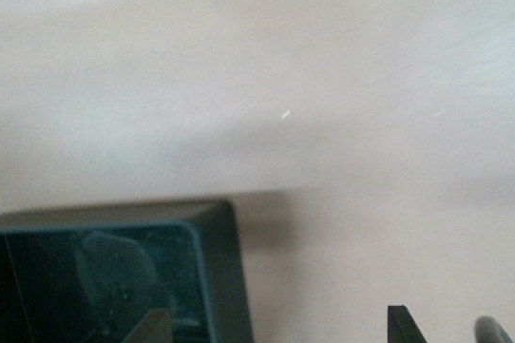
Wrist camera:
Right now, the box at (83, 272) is 356 millimeters from the gripper tips.
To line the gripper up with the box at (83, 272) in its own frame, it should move 240 millimeters to the left and 78 millimeters down.
